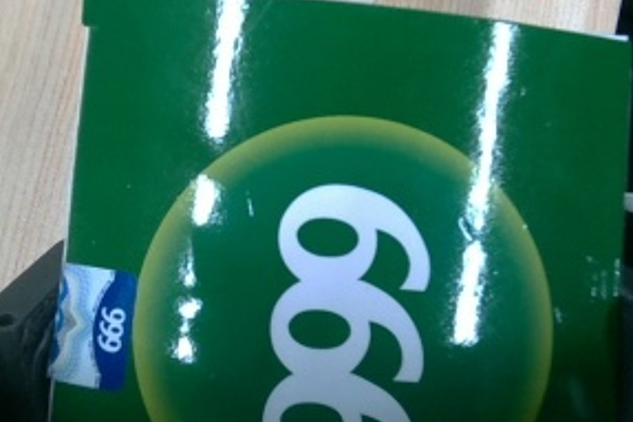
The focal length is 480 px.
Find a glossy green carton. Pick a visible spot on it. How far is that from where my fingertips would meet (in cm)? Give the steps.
Where the fingertips would meet: at (303, 255), depth ≈ 11.4 cm
Glossy green carton: at (338, 312), depth ≈ 6.7 cm
Ahead = object depth - fingertip depth = 6.7 - 11.4 = -4.7 cm
Right of the fingertips ≈ 0.1 cm
Down from the fingertips ≈ 0.5 cm
Total distance = √(ahead² + right² + down²) = √((-4.7)² + 0.1² + 0.5²) = 4.7 cm
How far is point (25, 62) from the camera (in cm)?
14.4
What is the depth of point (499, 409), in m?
0.07
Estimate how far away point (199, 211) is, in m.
0.07
